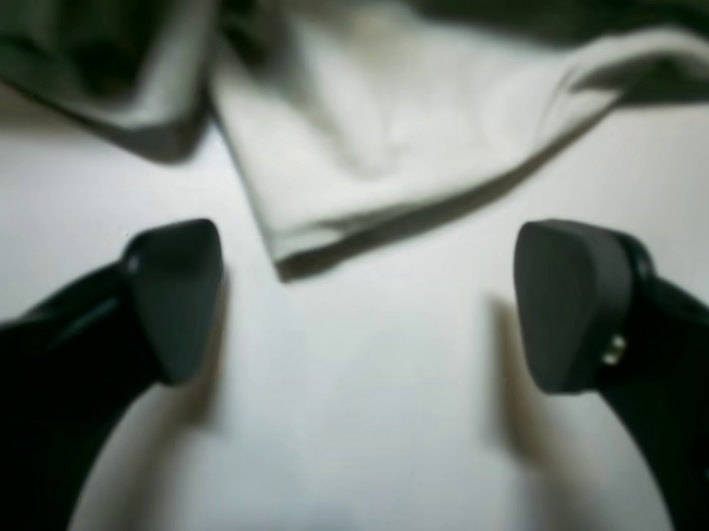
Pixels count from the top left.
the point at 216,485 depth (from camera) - 12.3 centimetres.
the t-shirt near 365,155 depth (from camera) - 13.4 centimetres.
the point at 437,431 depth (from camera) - 13.5 centimetres.
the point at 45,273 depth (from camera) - 12.2 centimetres.
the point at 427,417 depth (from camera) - 13.5 centimetres.
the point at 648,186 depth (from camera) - 14.8 centimetres.
